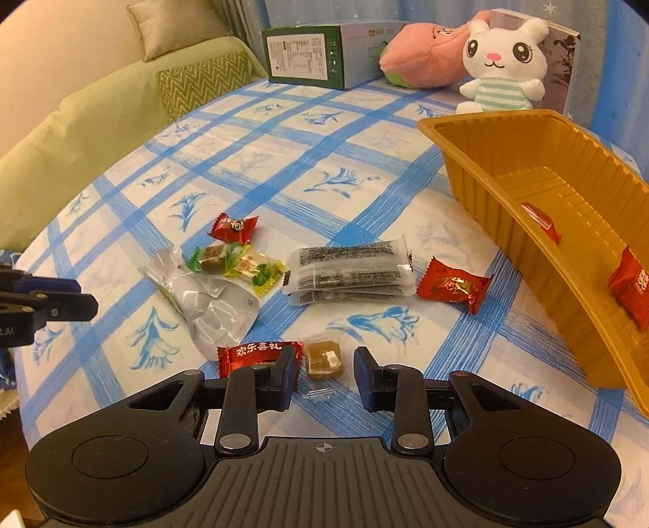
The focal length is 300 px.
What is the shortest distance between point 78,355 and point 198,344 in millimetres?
137

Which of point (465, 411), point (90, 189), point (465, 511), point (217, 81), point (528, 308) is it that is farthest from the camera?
point (217, 81)

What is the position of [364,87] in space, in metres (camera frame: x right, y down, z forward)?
(0.075, -0.352, 0.469)

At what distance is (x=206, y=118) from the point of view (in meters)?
0.460

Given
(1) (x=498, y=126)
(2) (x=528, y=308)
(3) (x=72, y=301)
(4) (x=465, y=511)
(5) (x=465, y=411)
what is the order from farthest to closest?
(1) (x=498, y=126), (2) (x=528, y=308), (3) (x=72, y=301), (5) (x=465, y=411), (4) (x=465, y=511)

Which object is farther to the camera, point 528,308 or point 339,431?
point 528,308

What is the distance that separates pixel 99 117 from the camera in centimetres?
87.9

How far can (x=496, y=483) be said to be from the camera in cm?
4.0

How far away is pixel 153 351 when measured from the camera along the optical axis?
0.198 metres

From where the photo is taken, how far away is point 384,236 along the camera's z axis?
24.0 cm

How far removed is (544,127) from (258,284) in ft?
1.132

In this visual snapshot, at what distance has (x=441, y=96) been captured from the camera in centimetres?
42.5

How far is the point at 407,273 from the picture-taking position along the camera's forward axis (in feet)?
0.635

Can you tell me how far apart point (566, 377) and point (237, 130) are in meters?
0.483

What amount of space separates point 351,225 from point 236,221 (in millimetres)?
97

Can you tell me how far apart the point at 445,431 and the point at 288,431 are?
0.088 m

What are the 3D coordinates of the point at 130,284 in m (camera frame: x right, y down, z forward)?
(-0.180, 0.003, 0.243)

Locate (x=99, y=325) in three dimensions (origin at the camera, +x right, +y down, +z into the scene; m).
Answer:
(-0.201, 0.040, 0.218)

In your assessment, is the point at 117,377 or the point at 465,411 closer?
the point at 465,411

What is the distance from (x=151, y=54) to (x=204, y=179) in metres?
1.222

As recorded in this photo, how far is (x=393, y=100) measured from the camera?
417mm

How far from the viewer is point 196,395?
7.7 centimetres

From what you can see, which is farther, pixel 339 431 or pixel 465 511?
pixel 339 431
